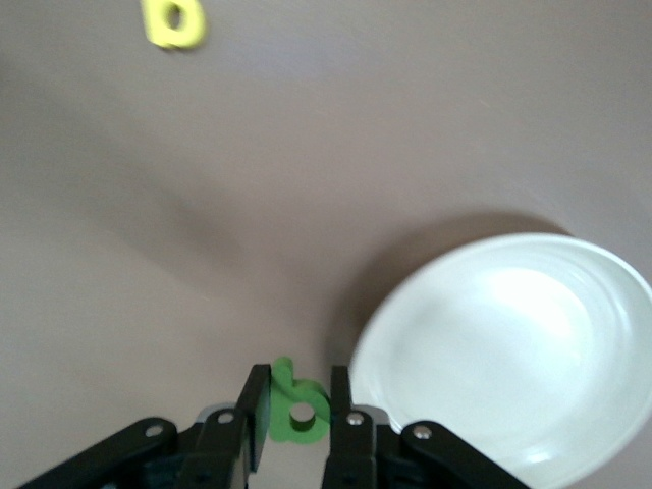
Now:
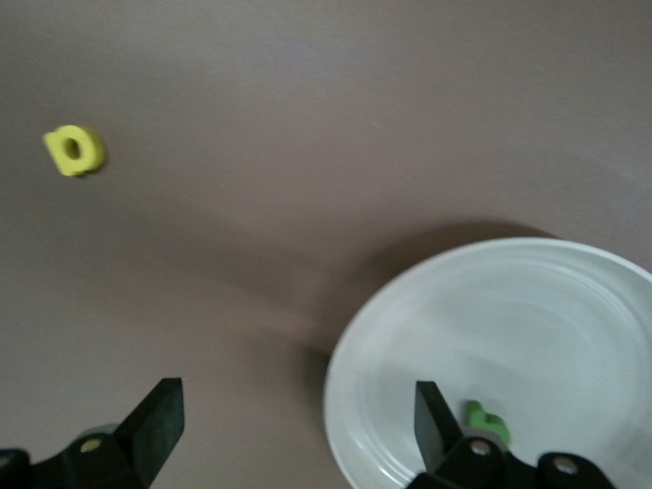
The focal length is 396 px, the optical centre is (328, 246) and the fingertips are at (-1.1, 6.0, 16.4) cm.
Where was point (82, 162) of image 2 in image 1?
[180, 35]
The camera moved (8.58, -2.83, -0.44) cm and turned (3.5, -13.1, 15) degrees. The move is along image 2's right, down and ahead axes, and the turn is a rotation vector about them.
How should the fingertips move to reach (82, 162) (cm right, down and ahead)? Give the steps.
In image 1: (180, 35)
Lens distortion: small
Corrected for the turn = (180, 35) rotated by (-3.5, 13.1, -15) degrees = (237, 107)
Disparity in x = 237 − 82 = 155 px
Pixels from centre = 237 − 328 = -91 px
Depth = (focal length × move right − pixels from centre × move ahead) ÷ disparity = (396 × 8.58 − (-91) × (-0.44)) ÷ 155 = (3397.68 − 40.04) ÷ 155 = 3357.64 ÷ 155 = 21.7 cm
Right of the camera ≈ -13.7 cm
Down from the camera ≈ -4.7 cm
Offset = (right, down, depth) − fingertips = (-13.7, -4.7, 21.7) − (-1.1, 6.0, 16.4) = (-12.6, -10.7, 5.3) cm
Would closing now pinch that exact spot? no
